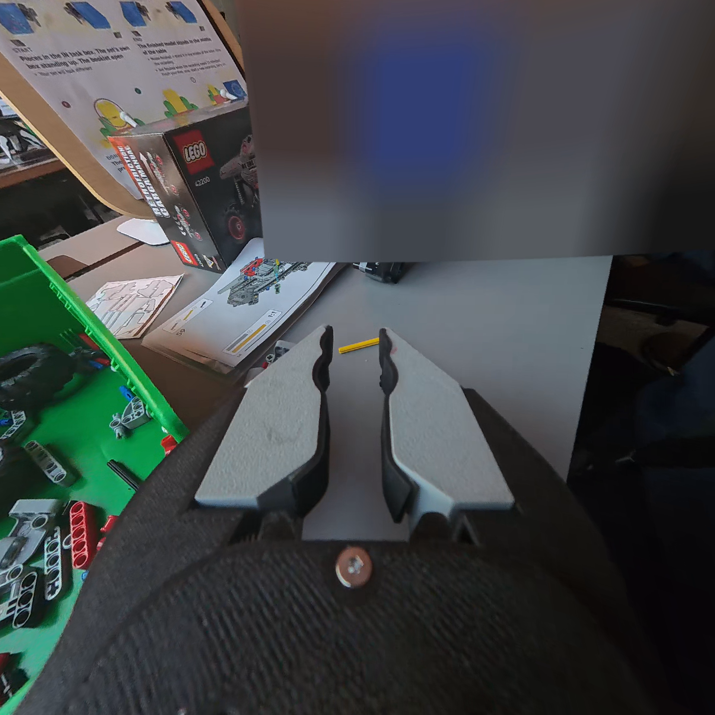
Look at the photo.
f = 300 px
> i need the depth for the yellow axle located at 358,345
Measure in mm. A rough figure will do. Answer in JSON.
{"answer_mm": 248}
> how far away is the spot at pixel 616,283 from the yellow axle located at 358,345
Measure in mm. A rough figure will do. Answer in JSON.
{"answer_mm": 368}
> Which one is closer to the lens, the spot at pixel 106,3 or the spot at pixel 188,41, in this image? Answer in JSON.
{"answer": "spot at pixel 106,3"}
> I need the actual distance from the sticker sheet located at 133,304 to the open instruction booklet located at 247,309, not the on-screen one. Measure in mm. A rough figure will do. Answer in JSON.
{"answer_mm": 152}
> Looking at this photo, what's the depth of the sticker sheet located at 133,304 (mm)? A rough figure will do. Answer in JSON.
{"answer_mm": 340}
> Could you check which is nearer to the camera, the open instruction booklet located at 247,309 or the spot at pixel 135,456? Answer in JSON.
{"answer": "spot at pixel 135,456"}
